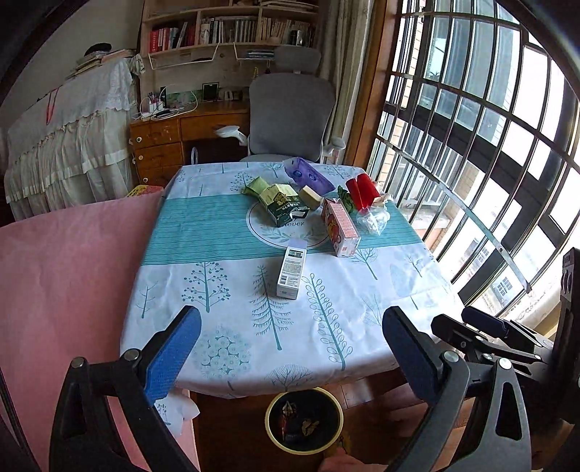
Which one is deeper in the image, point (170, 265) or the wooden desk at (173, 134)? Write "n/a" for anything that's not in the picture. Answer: wooden desk at (173, 134)
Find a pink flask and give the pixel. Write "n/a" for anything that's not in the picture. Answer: n/a
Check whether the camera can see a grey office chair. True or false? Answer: true
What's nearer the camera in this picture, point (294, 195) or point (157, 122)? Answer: point (294, 195)
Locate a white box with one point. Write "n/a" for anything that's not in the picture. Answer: (291, 270)
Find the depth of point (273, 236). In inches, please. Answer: 18.3
